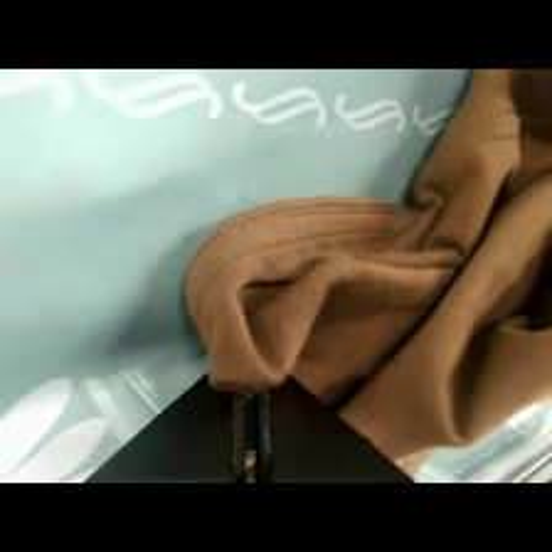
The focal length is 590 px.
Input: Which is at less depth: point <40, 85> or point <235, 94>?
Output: point <40, 85>
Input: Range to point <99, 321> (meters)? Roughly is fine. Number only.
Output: 0.14
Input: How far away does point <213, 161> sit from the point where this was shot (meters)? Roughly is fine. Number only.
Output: 0.14
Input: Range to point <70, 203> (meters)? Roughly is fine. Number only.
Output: 0.12
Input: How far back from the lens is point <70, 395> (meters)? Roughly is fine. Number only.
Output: 0.14
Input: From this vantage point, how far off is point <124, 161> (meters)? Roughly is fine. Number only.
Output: 0.13
